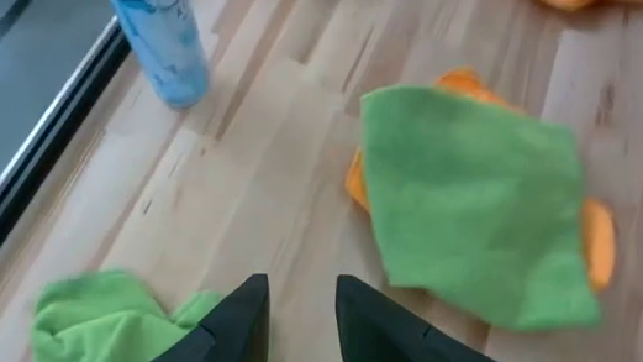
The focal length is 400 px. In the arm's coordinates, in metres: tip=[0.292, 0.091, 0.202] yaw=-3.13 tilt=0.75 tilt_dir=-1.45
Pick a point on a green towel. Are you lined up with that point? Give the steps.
Green towel: at (472, 210)
Going straight down, the gripper lands at: (314, 358)
Error right in the image ≈ 0.116 m
Error up in the image ≈ 0.095 m
Image right, in the arm's axes = (cos(yaw), sin(yaw)) = (cos(-3.13), sin(-3.13)) = (-1.000, -0.012)
Image up, in the arm's axes = (-sin(yaw), cos(yaw)) = (0.012, -1.000)
Move = error right × image right + error up × image up = 0.116 × (-1.000, -0.012) + 0.095 × (0.012, -1.000) = (-0.115, -0.096) m
Goal = tip + move = (0.292, 0.091) + (-0.115, -0.096) = (0.177, -0.005) m
Distance to move = √((-0.115)² + (-0.096)²) = 0.150 m
Lined up (within 0.02 m)? 0.150 ≥ 0.02, so no
